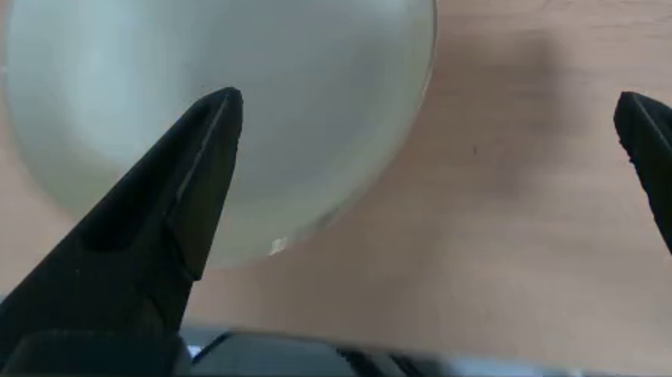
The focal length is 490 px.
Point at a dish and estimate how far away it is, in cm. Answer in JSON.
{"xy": [218, 42], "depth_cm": 19.1}
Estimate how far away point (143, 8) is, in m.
0.194
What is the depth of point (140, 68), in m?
0.190
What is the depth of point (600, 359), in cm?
16.0
